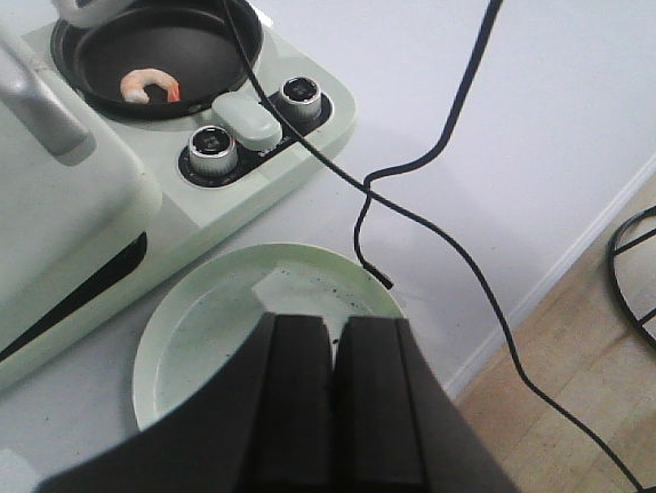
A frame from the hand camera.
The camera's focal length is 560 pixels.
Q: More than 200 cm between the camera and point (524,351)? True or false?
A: False
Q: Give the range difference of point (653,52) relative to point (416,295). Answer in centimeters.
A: The gap is 17.2 cm.
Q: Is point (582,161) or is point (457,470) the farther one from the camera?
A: That would be point (582,161).
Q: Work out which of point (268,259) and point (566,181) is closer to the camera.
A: Should be point (268,259).
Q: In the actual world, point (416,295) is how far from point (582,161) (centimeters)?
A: ~21.7 cm
